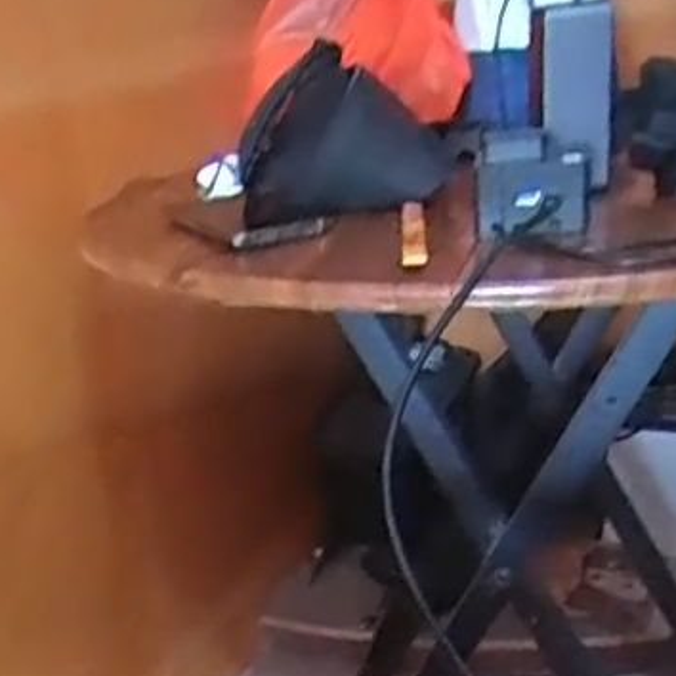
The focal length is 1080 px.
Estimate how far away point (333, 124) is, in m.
0.856
